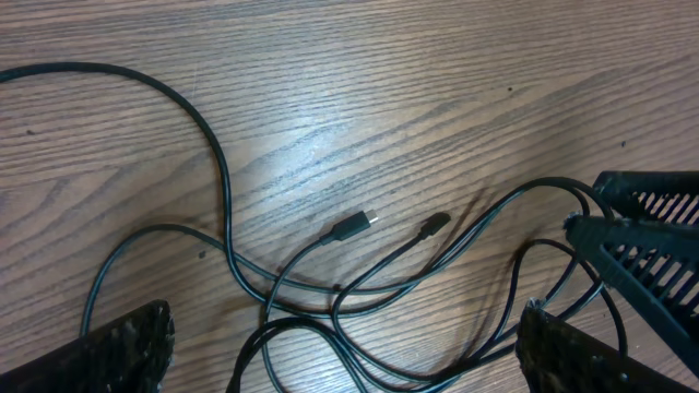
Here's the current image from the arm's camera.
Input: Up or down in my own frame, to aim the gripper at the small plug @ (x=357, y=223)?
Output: down
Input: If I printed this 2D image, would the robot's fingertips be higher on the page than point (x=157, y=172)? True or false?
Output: false
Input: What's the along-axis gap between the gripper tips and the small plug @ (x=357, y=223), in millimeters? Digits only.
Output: 150
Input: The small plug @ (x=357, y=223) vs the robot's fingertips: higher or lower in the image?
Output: higher
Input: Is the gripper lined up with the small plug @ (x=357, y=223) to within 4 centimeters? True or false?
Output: false
